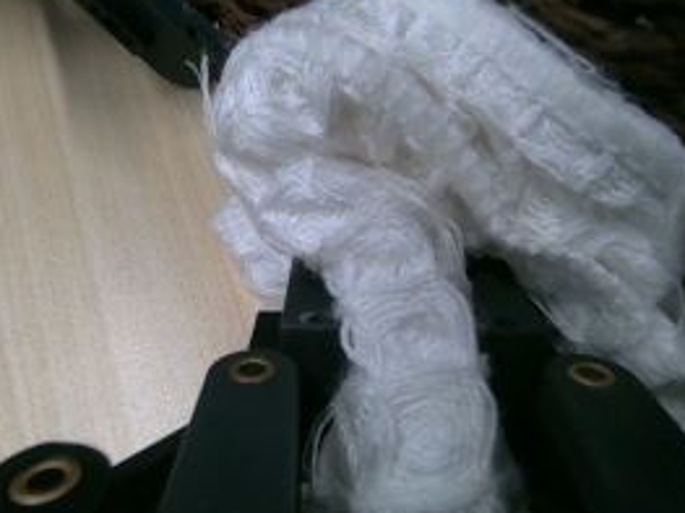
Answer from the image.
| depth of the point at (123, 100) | 164 mm |
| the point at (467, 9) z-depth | 78 mm |
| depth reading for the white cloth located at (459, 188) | 86 mm |
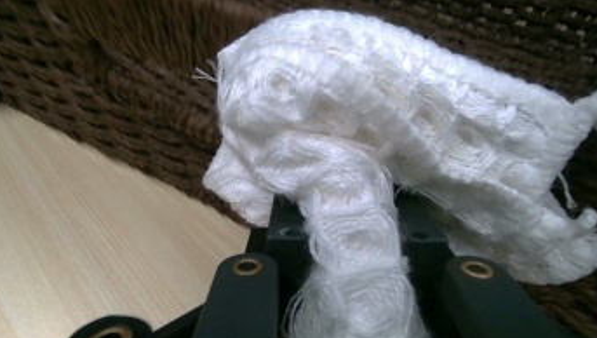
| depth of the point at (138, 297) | 171 mm |
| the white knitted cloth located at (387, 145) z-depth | 84 mm |
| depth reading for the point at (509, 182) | 85 mm |
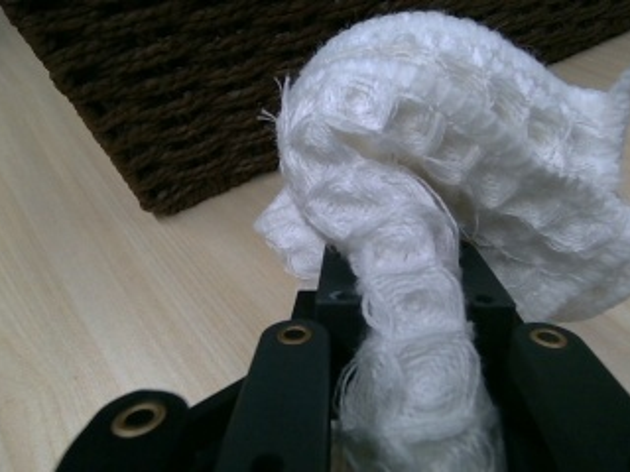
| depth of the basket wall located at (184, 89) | 180 mm |
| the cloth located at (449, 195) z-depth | 86 mm |
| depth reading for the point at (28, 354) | 183 mm |
